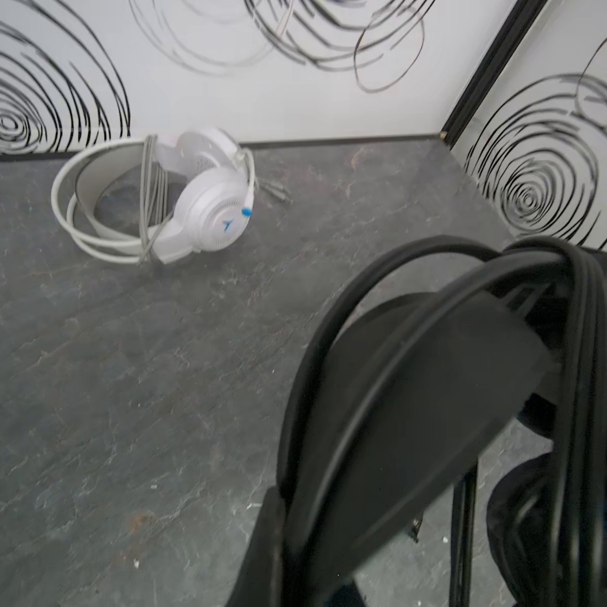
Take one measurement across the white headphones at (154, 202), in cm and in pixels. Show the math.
Actual size ≈ 15.6 cm
Edges: (146, 137), (163, 262)
Size in the image = √((163 − 146)² + (262 − 137)²) = 126 px
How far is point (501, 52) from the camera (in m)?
0.590
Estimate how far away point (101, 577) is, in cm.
26.6
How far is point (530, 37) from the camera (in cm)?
56.4
